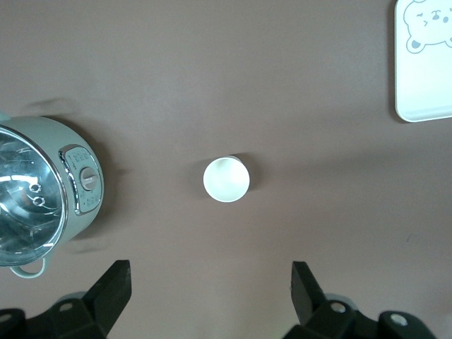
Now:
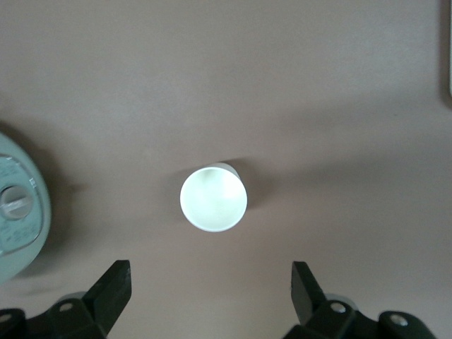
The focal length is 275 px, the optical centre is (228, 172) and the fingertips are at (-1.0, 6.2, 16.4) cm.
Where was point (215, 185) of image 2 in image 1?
[226, 171]
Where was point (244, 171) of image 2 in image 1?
[247, 161]
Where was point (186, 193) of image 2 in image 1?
[207, 176]
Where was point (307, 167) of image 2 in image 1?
[294, 161]
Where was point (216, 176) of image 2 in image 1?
[227, 164]
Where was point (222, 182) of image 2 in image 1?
[232, 169]
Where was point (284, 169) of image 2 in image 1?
[276, 162]
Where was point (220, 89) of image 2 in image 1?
[232, 101]
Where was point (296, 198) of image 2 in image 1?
[285, 182]
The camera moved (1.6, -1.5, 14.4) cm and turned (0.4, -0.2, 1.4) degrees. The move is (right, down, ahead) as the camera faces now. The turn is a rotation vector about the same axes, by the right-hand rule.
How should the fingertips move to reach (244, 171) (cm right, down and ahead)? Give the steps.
In image 1: (247, 161)
Lens distortion: small
Corrected for the turn = (247, 161) rotated by (-0.4, 0.2, -1.4) degrees = (248, 162)
Disparity in y = 162 − 171 = -9 px, too small to triangulate
Estimated depth ≈ 39.0 cm
Right of the camera = (x − centre x) × depth / focal length = (244 − 228) × 39.0 / 275 = 2.3 cm
Down from the camera = (y − centre y) × depth / focal length = (171 − 172) × 39.0 / 275 = -0.1 cm
Offset = (right, down, depth) − fingertips = (2.3, -0.1, 39.0) − (-1.0, 6.2, 16.4) = (3.3, -6.3, 22.6) cm
Between the fingers? no
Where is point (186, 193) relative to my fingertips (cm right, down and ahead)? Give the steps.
In image 1: (207, 176)
Lens distortion: small
Corrected for the turn = (207, 176) rotated by (-0.4, 0.2, -1.4) degrees = (208, 178)
Disparity in x = 208 − 186 = 22 px
Pixels from centre = 208 − 228 = -20 px
Depth = (focal length × move right − pixels from centre × move ahead) / disparity = (275 × 1.6 − (-20) × 14.4) / 22 = (440 − (-288)) / 22 = 728 / 22 = 33.1 cm
Right of the camera = (x − centre x) × depth / focal length = (186 − 228) × 33.1 / 275 = -5.1 cm
Down from the camera = (y − centre y) × depth / focal length = (193 − 172) × 33.1 / 275 = 2.5 cm
Offset = (right, down, depth) − fingertips = (-5.1, 2.5, 33.1) − (-1.0, 6.2, 16.4) = (-4.1, -3.7, 16.7) cm
Between the fingers? no
